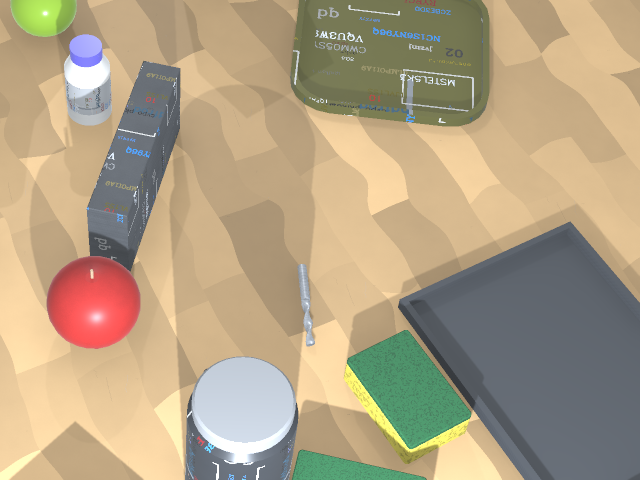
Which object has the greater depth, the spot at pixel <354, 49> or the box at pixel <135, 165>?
The spot at pixel <354, 49>, it's more distant.

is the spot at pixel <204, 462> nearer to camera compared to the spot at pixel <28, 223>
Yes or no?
yes

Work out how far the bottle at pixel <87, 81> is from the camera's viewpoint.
The camera is 129 cm from the bottle at pixel <87, 81>.

